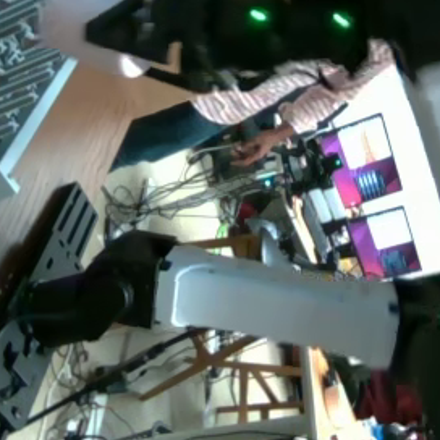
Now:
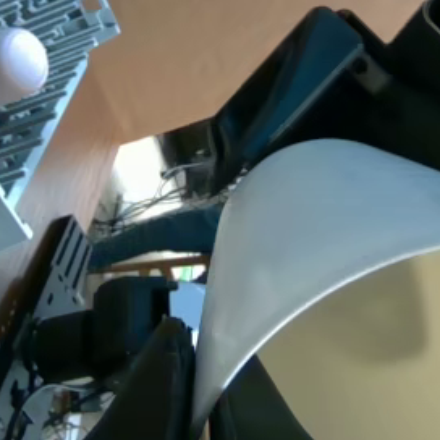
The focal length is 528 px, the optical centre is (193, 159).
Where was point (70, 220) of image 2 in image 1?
[74, 188]
